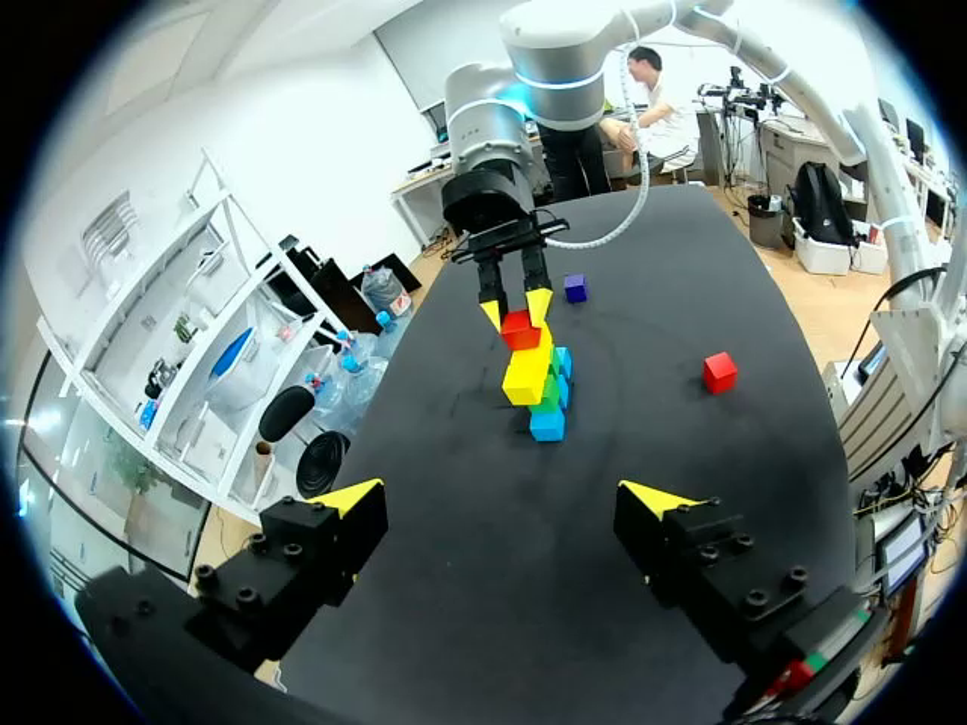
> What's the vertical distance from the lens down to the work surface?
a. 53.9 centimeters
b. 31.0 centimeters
b
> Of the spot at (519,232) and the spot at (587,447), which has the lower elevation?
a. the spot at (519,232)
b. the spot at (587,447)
b
